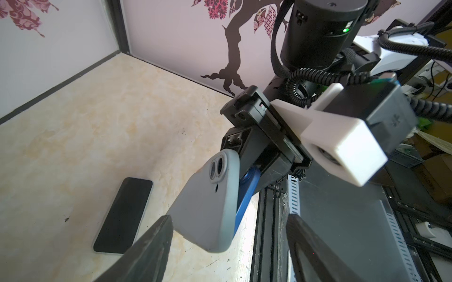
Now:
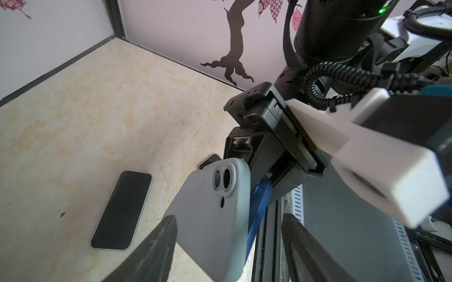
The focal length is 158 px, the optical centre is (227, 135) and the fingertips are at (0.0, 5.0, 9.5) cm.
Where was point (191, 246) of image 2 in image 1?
[188, 229]
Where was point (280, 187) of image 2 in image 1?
[268, 175]
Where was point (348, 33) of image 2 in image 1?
[321, 47]
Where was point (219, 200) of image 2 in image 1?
[214, 187]
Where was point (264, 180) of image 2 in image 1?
[253, 168]
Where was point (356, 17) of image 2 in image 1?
[325, 34]
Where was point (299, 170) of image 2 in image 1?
[284, 160]
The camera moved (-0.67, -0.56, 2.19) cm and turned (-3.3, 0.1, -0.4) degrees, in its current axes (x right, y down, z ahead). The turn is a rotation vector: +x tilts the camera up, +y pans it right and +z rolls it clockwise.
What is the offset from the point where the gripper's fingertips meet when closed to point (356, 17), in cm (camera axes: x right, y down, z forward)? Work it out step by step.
Same point in image 1: (325, 34)
Lens distortion: small
Without the rotation = (325, 34) rotated by (3.3, -0.1, 0.4) degrees = (329, 22)
Disparity in x = 329 - 356 = -27 px
Pixels from centre = 329 - 227 = 102 px
Depth = (focal length * move right - pixels from centre * move ahead) / disparity = (158 * (-0.67) - 102 * 2.19) / (-27) = (-105.86 - 223.38) / (-27) = -329.24 / (-27) = 12.2 cm
Right of the camera: about 10.0 cm
Down from the camera: about -8.5 cm
From the fingertips = (right, down, depth) - fingertips = (10.0, -8.5, 12.2) - (0.0, 5.0, 9.5) = (10.0, -13.5, 2.7) cm
Between the fingers? no
